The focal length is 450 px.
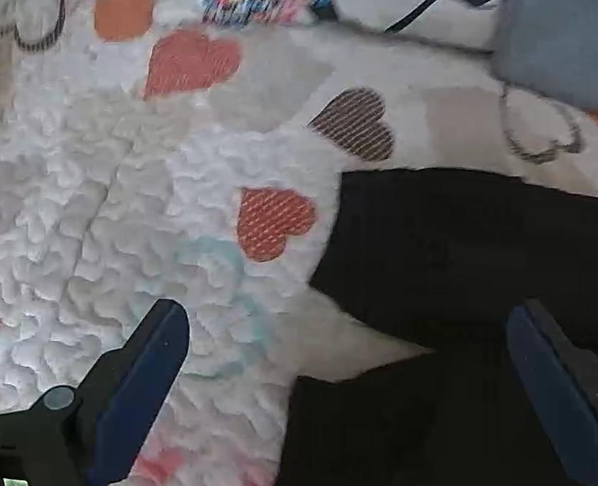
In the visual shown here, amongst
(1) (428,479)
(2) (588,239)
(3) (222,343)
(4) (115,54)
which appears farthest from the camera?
(4) (115,54)

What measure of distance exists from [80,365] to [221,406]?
0.086 meters

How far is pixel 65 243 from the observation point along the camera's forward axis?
0.271 meters

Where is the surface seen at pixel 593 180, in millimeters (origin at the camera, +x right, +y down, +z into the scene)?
(281, -52, 357)

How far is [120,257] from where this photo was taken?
0.903ft

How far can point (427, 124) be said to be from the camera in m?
0.371

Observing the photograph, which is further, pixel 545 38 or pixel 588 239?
pixel 545 38

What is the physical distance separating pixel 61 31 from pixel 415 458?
46.1cm

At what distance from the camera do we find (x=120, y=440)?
0.252 ft

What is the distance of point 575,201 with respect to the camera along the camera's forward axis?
0.307m

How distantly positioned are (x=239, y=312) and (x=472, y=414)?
0.152 meters

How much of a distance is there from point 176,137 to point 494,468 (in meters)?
0.316

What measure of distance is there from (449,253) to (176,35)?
1.025 ft

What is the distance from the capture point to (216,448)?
223mm

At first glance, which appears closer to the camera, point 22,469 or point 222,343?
point 22,469

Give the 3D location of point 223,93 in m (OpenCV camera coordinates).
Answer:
(-0.065, -0.124, 0.358)

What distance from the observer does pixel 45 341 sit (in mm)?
235

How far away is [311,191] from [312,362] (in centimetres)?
12.7

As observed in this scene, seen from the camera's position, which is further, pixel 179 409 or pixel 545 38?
pixel 545 38

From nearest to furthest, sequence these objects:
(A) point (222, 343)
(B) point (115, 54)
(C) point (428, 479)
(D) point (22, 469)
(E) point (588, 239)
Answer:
(D) point (22, 469)
(C) point (428, 479)
(A) point (222, 343)
(E) point (588, 239)
(B) point (115, 54)

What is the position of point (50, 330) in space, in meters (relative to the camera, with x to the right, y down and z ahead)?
(-0.152, 0.057, 0.239)

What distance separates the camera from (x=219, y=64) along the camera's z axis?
0.372 metres

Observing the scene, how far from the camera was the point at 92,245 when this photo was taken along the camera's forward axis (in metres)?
0.275
